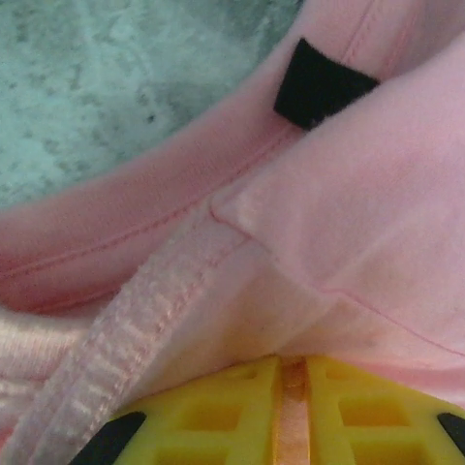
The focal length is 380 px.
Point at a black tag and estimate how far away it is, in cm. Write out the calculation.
Location: (320, 86)
Edges: (302, 127), (338, 63)
Apparent size = sqrt((338 - 302)**2 + (127 - 63)**2) = 73 px
True size ~ 1.4 cm
Distance = focal length * true size / apparent size = 380 * 1.4 / 73 = 7.3 cm
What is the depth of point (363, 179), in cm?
8.2
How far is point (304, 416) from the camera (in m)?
0.086
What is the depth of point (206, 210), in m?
0.075
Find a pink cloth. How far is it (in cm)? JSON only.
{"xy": [406, 241], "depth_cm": 8.9}
